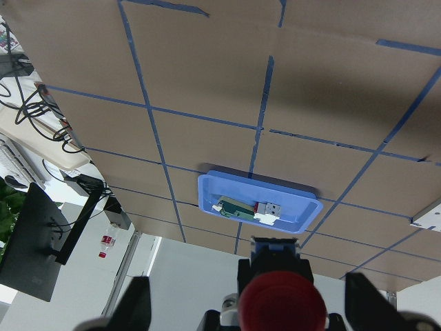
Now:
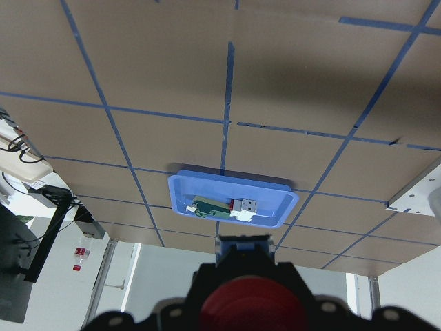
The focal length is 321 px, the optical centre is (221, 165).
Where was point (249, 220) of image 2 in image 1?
[271, 223]
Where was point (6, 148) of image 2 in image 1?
[51, 138]
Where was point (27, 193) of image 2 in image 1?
[63, 180]
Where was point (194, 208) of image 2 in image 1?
[220, 208]
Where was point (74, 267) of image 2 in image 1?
[100, 254]
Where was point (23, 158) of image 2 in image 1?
[64, 148]
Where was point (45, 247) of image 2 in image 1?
[78, 232]
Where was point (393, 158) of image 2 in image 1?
[421, 175]
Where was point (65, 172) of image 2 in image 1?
[101, 164]
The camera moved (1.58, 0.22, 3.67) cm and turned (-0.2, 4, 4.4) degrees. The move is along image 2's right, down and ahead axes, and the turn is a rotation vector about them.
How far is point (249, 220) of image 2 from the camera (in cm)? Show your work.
Match in image 1: (271, 223)
Lens distortion: small
With the camera's turn undone = (271, 223) rotated by (0.2, -4, -4.4) degrees = (252, 218)
Shift in x = 252 - 249 = 3 px, too small to triangulate
Depth by eye ~ 95.8 cm
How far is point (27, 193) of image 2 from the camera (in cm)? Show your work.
Match in image 1: (63, 180)
Lens distortion: small
With the camera's turn undone = (63, 180) rotated by (0.2, -4, -4.4) degrees = (36, 193)
Shift in x = 36 - 27 = 9 px, too small to triangulate
Depth by eye ~ 128.1 cm
